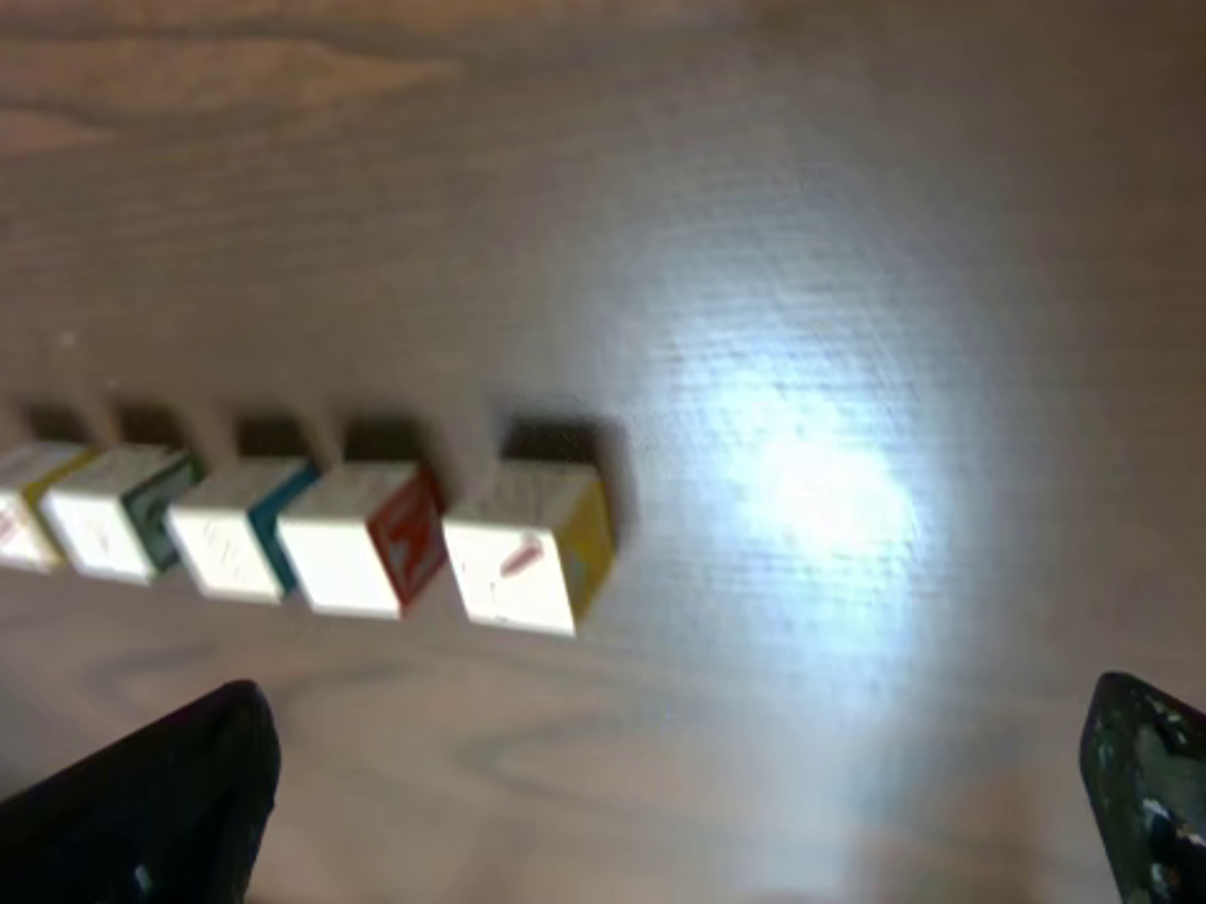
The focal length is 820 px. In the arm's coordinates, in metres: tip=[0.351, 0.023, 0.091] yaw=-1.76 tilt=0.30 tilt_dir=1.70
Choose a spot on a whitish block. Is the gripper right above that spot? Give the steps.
Whitish block: at (109, 500)
Going straight down, the gripper lands at: (798, 384)
Gap right in the image ≈ -0.191 m
Gap up in the image ≈ -0.053 m
Image right, in the arm's axes = (cos(yaw), sin(yaw)) = (cos(-1.76), sin(-1.76)) = (-0.188, -0.982)
Image up, in the arm's axes = (-sin(yaw), cos(yaw)) = (0.982, -0.188)
Move = gap right * image right + gap up * image up = -0.191 * (-0.188, -0.982) + (-0.053) * (0.982, -0.188) = (-0.016, 0.198) m
New position = tip + move = (0.351, 0.023) + (-0.016, 0.198) = (0.335, 0.221) m
Distance to move = sqrt((-0.016)^2 + 0.198^2) = 0.199 m
Lined up (within 0.02 m)? 0.199 >= 0.02, so no
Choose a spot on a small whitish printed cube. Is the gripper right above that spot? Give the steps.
Small whitish printed cube: at (528, 531)
Going straight down, the gripper lands at: (798, 384)
Gap right in the image ≈ -0.056 m
Gap up in the image ≈ -0.033 m
Image right, in the arm's axes = (cos(yaw), sin(yaw)) = (cos(-1.76), sin(-1.76)) = (-0.188, -0.982)
Image up, in the arm's axes = (-sin(yaw), cos(yaw)) = (0.982, -0.188)
Move = gap right * image right + gap up * image up = -0.056 * (-0.188, -0.982) + (-0.033) * (0.982, -0.188) = (-0.022, 0.061) m
New position = tip + move = (0.351, 0.023) + (-0.022, 0.061) = (0.329, 0.084) m
Distance to move = sqrt((-0.022)^2 + 0.061^2) = 0.065 m
Lined up (within 0.02 m)? 0.065 >= 0.02, so no
